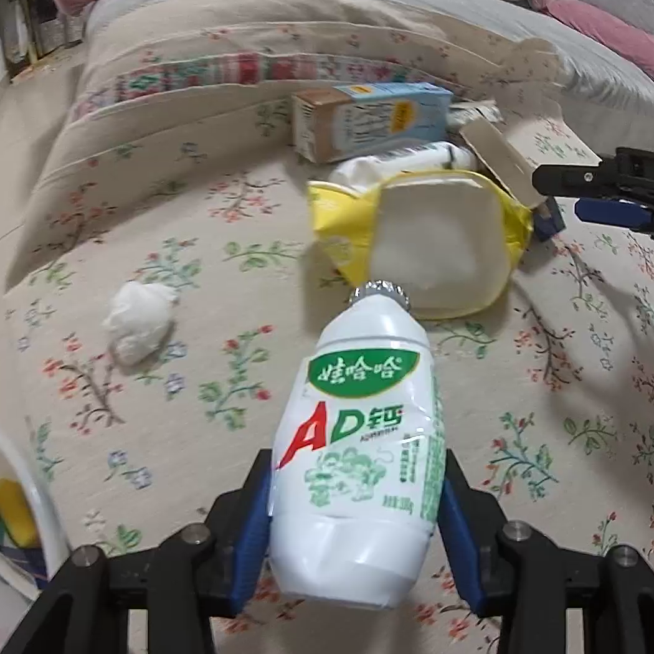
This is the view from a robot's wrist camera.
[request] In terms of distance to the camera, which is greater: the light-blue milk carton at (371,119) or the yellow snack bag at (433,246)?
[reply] The light-blue milk carton.
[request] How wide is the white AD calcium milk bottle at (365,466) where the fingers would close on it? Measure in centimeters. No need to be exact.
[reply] 5 centimeters.
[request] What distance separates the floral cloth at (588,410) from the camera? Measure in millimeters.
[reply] 193 millimeters.
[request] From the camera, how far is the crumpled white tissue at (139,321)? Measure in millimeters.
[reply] 157 millimeters.
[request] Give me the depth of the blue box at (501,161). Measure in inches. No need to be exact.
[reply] 9 inches.
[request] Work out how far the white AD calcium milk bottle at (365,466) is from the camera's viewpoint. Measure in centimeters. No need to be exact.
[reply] 10 centimeters.
